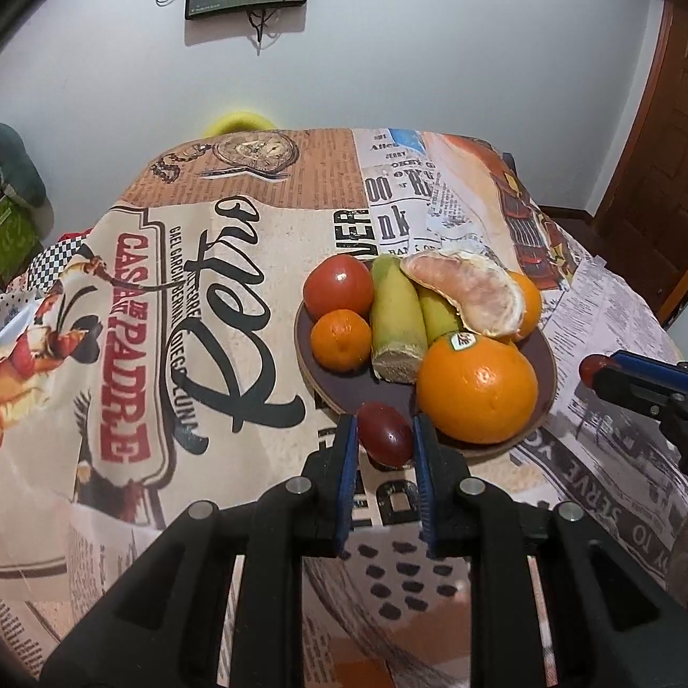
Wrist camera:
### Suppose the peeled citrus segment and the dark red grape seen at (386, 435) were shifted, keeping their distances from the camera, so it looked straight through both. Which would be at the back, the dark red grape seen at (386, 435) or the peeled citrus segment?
the peeled citrus segment

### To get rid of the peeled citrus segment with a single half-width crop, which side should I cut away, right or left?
right

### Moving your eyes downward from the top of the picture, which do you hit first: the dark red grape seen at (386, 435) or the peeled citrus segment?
the peeled citrus segment

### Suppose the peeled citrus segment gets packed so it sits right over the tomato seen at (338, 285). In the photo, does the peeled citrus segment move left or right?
left

